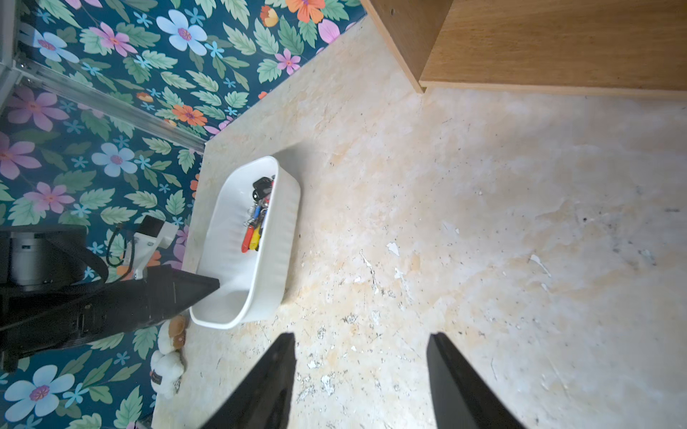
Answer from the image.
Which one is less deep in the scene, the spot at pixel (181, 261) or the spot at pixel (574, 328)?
Of the spot at pixel (181, 261) and the spot at pixel (574, 328), the lower depth value goes to the spot at pixel (574, 328).
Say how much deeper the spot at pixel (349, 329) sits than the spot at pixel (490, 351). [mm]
The camera's distance to the spot at pixel (349, 329) is greater than its distance to the spot at pixel (490, 351) by 88 mm.
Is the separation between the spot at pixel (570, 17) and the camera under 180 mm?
no
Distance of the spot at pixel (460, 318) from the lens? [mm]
The estimated depth of the spot at pixel (460, 318) from the camera is 233 mm.
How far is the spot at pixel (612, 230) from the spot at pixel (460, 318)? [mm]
The spot at pixel (612, 230) and the spot at pixel (460, 318) sit about 136 mm from each other.
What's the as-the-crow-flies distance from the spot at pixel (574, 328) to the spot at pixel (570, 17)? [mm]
Taking depth into account, the spot at pixel (574, 328) and the spot at pixel (570, 17) are 256 mm apart.
